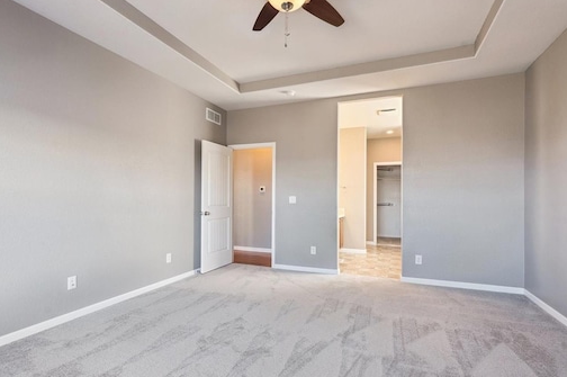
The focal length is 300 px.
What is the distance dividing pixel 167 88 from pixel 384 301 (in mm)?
3826

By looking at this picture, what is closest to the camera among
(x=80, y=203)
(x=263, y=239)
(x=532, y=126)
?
(x=80, y=203)

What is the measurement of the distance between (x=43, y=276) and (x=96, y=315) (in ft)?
2.06

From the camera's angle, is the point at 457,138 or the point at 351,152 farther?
the point at 351,152

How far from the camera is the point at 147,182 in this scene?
146 inches

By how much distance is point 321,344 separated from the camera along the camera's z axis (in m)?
2.35

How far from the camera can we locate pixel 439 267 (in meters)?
4.02

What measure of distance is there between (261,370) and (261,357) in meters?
0.17

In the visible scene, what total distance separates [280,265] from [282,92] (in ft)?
8.99

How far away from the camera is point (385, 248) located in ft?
23.1

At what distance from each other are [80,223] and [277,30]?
274 cm

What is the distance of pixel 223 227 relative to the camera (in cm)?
505

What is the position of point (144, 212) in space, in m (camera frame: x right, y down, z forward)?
(-1.71, 0.30, 3.66)

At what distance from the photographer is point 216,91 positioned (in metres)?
4.41

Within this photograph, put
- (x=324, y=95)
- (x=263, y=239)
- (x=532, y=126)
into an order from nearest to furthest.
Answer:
(x=532, y=126), (x=324, y=95), (x=263, y=239)

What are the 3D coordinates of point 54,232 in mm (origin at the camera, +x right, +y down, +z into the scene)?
(-2068, 399, 2676)

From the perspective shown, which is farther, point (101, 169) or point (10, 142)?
point (101, 169)

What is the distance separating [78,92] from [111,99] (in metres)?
0.37

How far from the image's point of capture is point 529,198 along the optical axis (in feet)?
11.7

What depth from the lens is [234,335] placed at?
2.49 m

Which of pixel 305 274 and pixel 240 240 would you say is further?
pixel 240 240

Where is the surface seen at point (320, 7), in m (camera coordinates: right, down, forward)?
(0.28, -1.37, 2.29)

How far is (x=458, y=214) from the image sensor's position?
13.0ft
